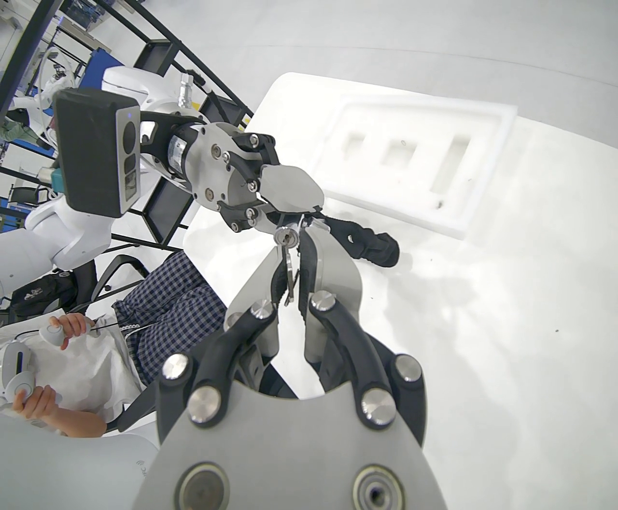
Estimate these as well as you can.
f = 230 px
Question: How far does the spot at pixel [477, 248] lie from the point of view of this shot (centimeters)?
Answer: about 32.8 cm

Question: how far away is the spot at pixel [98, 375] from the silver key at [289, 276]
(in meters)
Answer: about 0.887 m

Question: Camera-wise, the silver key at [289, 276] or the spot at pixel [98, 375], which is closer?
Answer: the silver key at [289, 276]

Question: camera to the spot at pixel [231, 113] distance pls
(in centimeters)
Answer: about 105.8 cm

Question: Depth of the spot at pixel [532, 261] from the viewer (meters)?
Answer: about 0.291 m

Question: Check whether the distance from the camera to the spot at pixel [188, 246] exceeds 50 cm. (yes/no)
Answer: yes

